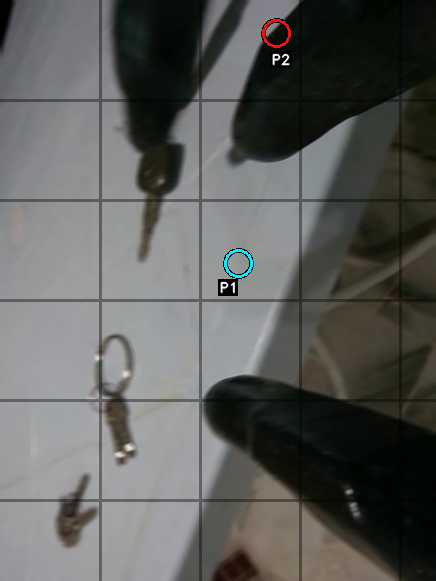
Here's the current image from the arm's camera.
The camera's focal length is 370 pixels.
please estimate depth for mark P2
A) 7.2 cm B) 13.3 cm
A) 7.2 cm
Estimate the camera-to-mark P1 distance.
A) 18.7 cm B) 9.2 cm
A) 18.7 cm
